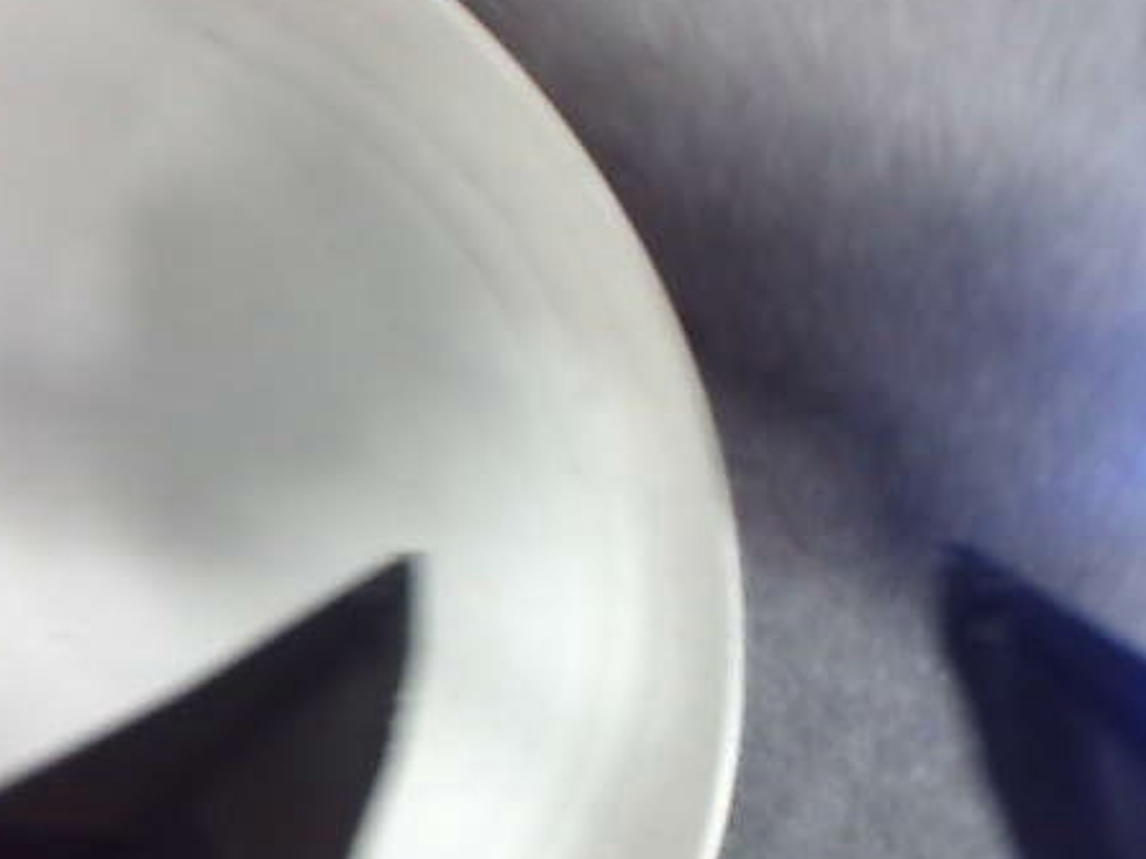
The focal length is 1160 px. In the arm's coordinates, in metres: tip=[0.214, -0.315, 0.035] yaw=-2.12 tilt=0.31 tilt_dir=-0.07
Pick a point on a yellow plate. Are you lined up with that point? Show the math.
Yellow plate: pixel (232, 378)
Going straight down, the gripper lands at: (697, 562)
Error right in the picture: about -0.061 m
Error up in the picture: about 0.023 m
Picture right, in the arm's axes = (cos(yaw), sin(yaw)) = (cos(-2.12), sin(-2.12)) = (-0.522, -0.853)
Picture up, in the arm's axes = (-sin(yaw), cos(yaw)) = (0.853, -0.522)
Move = error right * picture right + error up * picture up = -0.061 * (-0.522, -0.853) + 0.023 * (0.853, -0.522) = (0.051, 0.040) m
New position = tip + move = (0.214, -0.315) + (0.051, 0.040) = (0.265, -0.275) m
Distance to move = sqrt(0.051^2 + 0.040^2) = 0.065 m
Lined up (within 0.02 m)? 0.065 >= 0.02, so no
